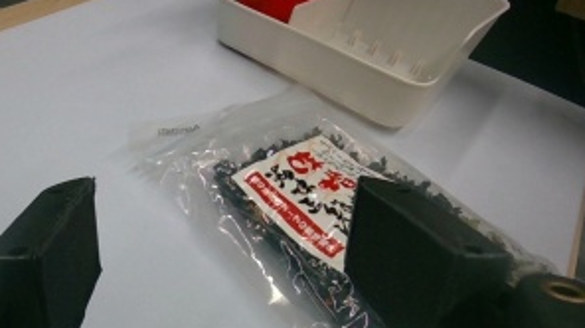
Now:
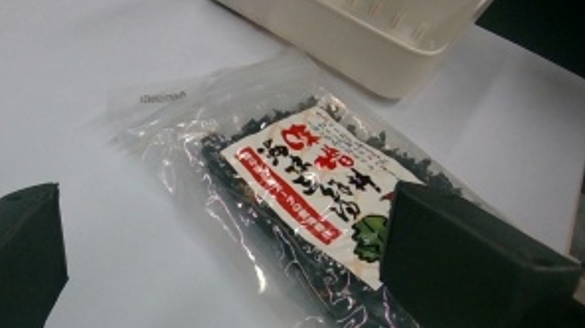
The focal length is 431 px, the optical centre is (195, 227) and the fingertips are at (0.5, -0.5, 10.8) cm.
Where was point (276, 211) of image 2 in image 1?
[283, 229]
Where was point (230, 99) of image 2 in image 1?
[240, 131]
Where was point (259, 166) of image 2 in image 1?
[267, 189]
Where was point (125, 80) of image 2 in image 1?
[144, 115]
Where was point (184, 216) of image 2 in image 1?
[199, 234]
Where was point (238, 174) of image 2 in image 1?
[247, 196]
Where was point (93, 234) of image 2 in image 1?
[116, 250]
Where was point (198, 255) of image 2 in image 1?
[212, 269]
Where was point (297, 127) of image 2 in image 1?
[302, 154]
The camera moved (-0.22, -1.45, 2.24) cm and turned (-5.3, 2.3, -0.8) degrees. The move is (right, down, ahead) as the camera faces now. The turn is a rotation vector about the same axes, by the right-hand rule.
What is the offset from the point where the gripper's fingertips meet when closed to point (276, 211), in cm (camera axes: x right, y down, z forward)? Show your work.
In image 1: (283, 229)
Lens distortion: small
With the camera's turn undone = (283, 229) rotated by (5.3, -2.3, 0.8) degrees = (266, 190)
Shift in y = 190 − 211 = -21 px
Pixels from centre = 190 − 227 = -37 px
Depth = (focal length × move down − pixels from centre × move ahead) / shift = (431 × (-1.45) − (-37) × 2.24) / (-21) = (-624.95 − (-82.88)) / (-21) = -542.07 / (-21) = 25.8 cm
Right of the camera = (x − centre x) × depth / focal length = (276 − 195) × 25.8 / 431 = 4.8 cm
Down from the camera = (y − centre y) × depth / focal length = (211 − 227) × 25.8 / 431 = -1.0 cm
Offset = (right, down, depth) − fingertips = (4.8, -1.0, 25.8) − (0.5, -0.5, 10.8) = (4.3, -0.5, 15.0) cm
Between the fingers? no
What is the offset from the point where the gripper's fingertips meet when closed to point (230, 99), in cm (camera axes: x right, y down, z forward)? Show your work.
In image 1: (240, 131)
Lens distortion: small
With the camera's turn undone = (240, 131) rotated by (5.3, -2.3, 0.8) degrees = (225, 89)
Shift in y = 89 − 99 = -10 px
Pixels from centre = 89 − 227 = -138 px
Depth = (focal length × move down − pixels from centre × move ahead) / shift = (431 × (-1.45) − (-138) × 2.24) / (-10) = (-624.95 − (-309.12)) / (-10) = -315.83 / (-10) = 31.6 cm
Right of the camera = (x − centre x) × depth / focal length = (230 − 195) × 31.6 / 431 = 2.6 cm
Down from the camera = (y − centre y) × depth / focal length = (99 − 227) × 31.6 / 431 = -9.4 cm
Offset = (right, down, depth) − fingertips = (2.6, -9.4, 31.6) − (0.5, -0.5, 10.8) = (2.1, -8.9, 20.8) cm
Between the fingers? no
